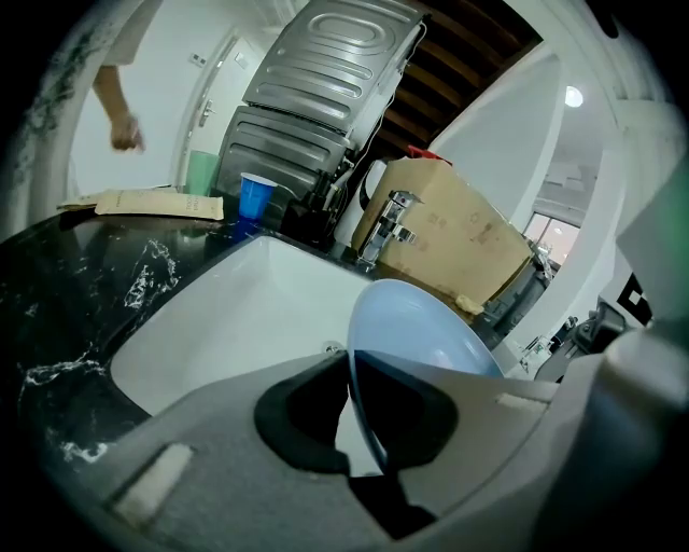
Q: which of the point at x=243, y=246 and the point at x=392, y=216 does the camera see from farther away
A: the point at x=392, y=216
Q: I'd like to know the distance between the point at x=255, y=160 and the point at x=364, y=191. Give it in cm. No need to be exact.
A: 86 cm
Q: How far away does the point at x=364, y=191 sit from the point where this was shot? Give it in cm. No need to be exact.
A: 119 cm
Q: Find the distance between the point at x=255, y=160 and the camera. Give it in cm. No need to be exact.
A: 50 cm
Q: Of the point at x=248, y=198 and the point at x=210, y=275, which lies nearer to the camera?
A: the point at x=210, y=275
